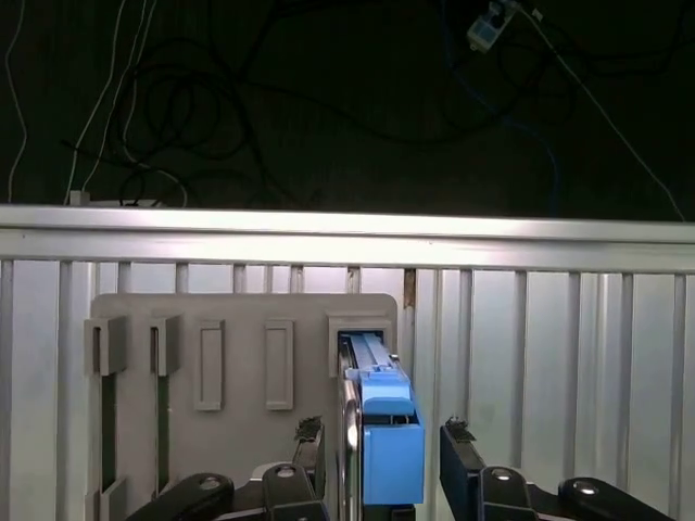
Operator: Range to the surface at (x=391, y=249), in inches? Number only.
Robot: 12
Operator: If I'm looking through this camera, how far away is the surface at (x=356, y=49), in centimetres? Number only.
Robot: 113
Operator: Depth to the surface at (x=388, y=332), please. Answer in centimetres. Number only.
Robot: 28
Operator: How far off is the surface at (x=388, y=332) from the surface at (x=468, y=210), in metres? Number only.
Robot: 0.93
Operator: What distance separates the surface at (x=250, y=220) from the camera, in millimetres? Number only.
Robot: 297
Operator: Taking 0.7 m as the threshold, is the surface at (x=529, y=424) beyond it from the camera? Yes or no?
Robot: No.
